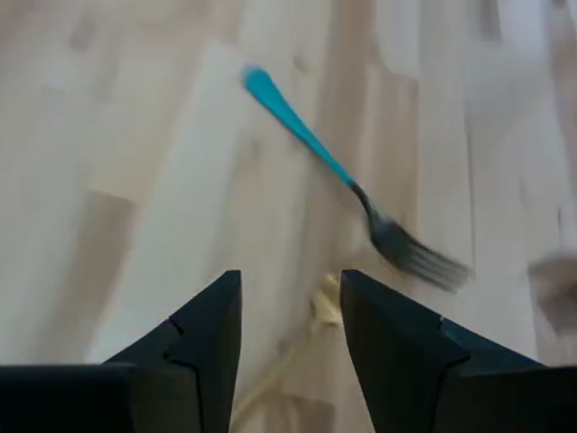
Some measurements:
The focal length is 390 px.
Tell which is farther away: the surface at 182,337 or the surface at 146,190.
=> surface at 146,190
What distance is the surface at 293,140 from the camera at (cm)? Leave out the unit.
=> 27.6
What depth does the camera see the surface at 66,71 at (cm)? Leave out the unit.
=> 24.7
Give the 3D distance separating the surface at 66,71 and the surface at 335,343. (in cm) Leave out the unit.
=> 24.4
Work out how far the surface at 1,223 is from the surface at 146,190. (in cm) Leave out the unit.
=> 7.9
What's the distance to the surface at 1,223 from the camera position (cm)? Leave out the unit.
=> 19.8
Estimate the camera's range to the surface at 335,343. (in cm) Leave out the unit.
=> 22.5
